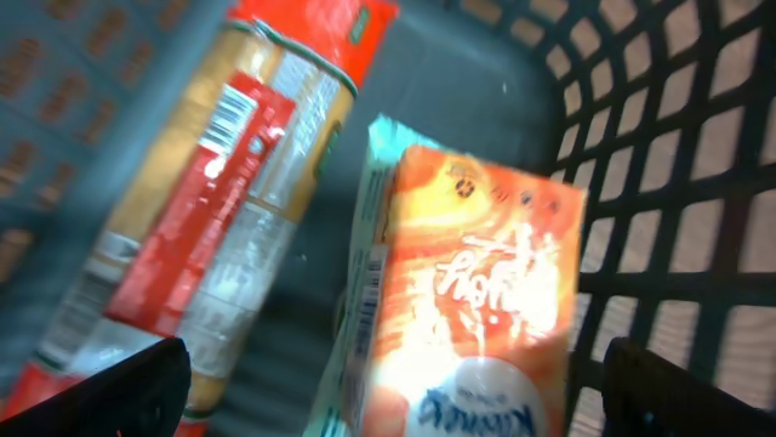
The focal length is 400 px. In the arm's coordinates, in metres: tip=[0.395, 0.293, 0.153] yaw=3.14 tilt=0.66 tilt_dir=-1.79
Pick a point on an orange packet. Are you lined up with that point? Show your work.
Orange packet: pixel (479, 291)
Going straight down, the gripper lands at: (385, 358)
Gap right in the image ≈ 0.023 m
Gap up in the image ≈ 0.016 m
Image right, in the arm's axes = (cos(yaw), sin(yaw)) = (cos(3.14), sin(3.14)) = (-1.000, 0.002)
Image up, in the arm's axes = (-sin(yaw), cos(yaw)) = (-0.002, -1.000)
Move = gap right * image right + gap up * image up = 0.023 * (-1.000, 0.002) + 0.016 * (-0.002, -1.000) = (-0.023, -0.016) m
Target = tip + move = (0.395, 0.293) + (-0.023, -0.016) = (0.372, 0.277) m
Length of the move = sqrt((-0.023)^2 + (-0.016)^2) = 0.028 m
Lined up (within 0.02 m)? 0.028 >= 0.02, so no
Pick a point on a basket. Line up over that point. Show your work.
Basket: pixel (679, 182)
Going straight down, the gripper lands at: (385, 358)
Gap right in the image ≈ 0.117 m
Gap up in the image ≈ 0.058 m
Image right, in the arm's axes = (cos(yaw), sin(yaw)) = (cos(3.14), sin(3.14)) = (-1.000, 0.002)
Image up, in the arm's axes = (-sin(yaw), cos(yaw)) = (-0.002, -1.000)
Move = gap right * image right + gap up * image up = 0.117 * (-1.000, 0.002) + 0.058 * (-0.002, -1.000) = (-0.117, -0.058) m
Target = tip + move = (0.395, 0.293) + (-0.117, -0.058) = (0.278, 0.235) m
Length of the move = sqrt((-0.117)^2 + (-0.058)^2) = 0.131 m
Already lined up (within 0.02 m)? 0.131 >= 0.02, so no
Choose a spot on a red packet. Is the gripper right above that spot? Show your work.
Red packet: pixel (230, 182)
Going straight down, the gripper lands at: (385, 358)
Gap right in the image ≈ -0.060 m
Gap up in the image ≈ 0.067 m
Image right, in the arm's axes = (cos(yaw), sin(yaw)) = (cos(3.14), sin(3.14)) = (-1.000, 0.002)
Image up, in the arm's axes = (-sin(yaw), cos(yaw)) = (-0.002, -1.000)
Move = gap right * image right + gap up * image up = -0.060 * (-1.000, 0.002) + 0.067 * (-0.002, -1.000) = (0.060, -0.067) m
Target = tip + move = (0.395, 0.293) + (0.060, -0.067) = (0.455, 0.226) m
Length of the move = sqrt(0.060^2 + (-0.067)^2) = 0.090 m
Lined up (within 0.02 m)? 0.090 >= 0.02, so no
